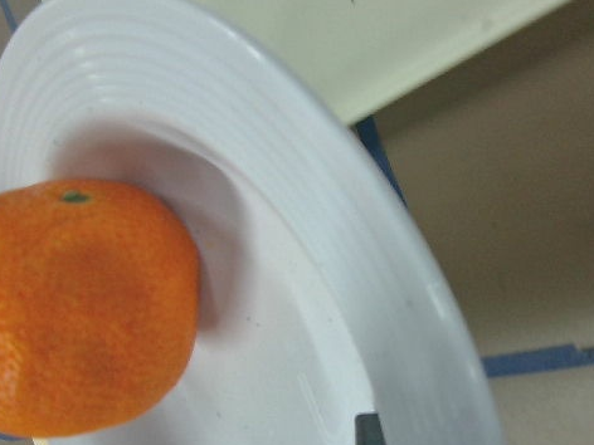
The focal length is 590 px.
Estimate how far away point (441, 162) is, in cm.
24.0
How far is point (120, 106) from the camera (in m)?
0.146
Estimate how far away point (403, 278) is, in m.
0.108
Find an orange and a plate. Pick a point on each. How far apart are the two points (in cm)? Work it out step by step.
Orange: pixel (72, 274), depth ≈ 15.2 cm
Plate: pixel (374, 347), depth ≈ 11.6 cm
Difference across the image ≈ 7.8 cm
Depth difference = 15.2 − 11.6 = 3.6 cm
Straight-line distance = √(difference across the image² + depth difference²) = √(7.8² + 3.6²) = 8.6 cm
